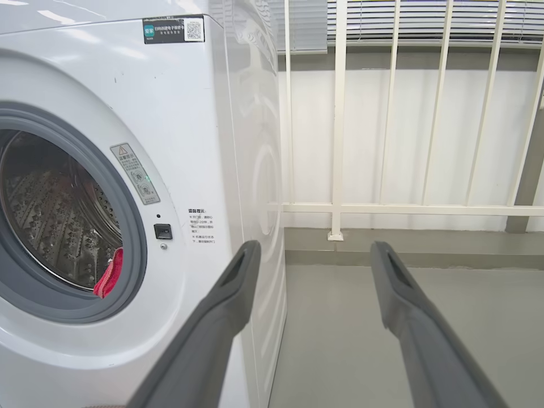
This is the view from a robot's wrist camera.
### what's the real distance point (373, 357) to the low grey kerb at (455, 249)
Estimated: 738 millimeters.

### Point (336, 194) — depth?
1264 millimeters or so.

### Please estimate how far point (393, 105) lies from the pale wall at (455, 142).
Around 338 millimeters.

